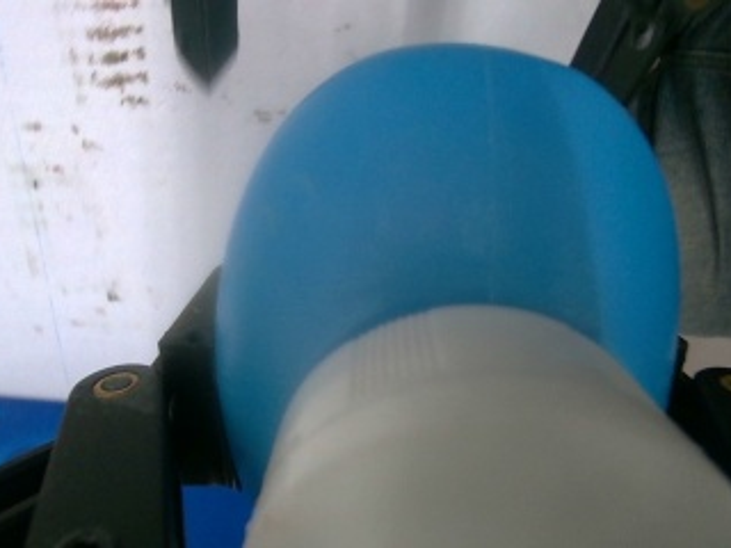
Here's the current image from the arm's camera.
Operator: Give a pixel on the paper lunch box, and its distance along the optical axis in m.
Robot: No paper lunch box in view, so I can't say.
Operator: Verify: the surface at x=190, y=28 has smaller depth from the camera than the surface at x=1, y=181.
Robot: yes
